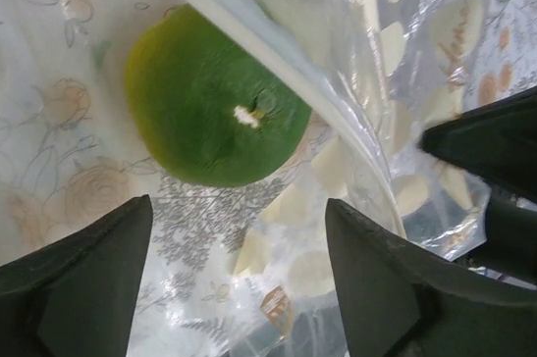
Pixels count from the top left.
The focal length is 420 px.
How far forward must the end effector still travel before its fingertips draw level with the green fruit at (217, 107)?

Approx. 2.9cm.

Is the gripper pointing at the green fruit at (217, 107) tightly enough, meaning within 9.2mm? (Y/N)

N.

